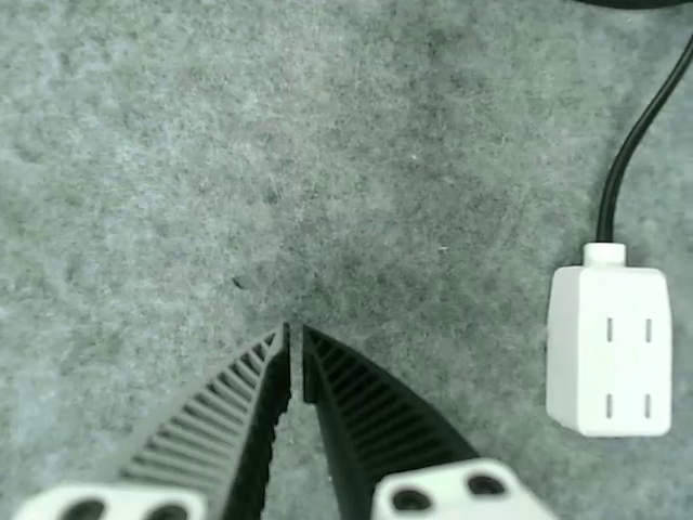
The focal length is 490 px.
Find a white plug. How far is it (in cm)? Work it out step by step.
Pixel: (610, 311)
Opposite edges: (609, 243), (609, 436)
Span in the image = 436 - 243 = 193 px
Actual span ~ 5.7 cm
Depth = focal length * actual span / span in the image = 490 * 5.7 / 193 = 14.5 cm
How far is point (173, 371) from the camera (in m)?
0.141
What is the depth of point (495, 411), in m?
0.156
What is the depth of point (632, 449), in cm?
16.4
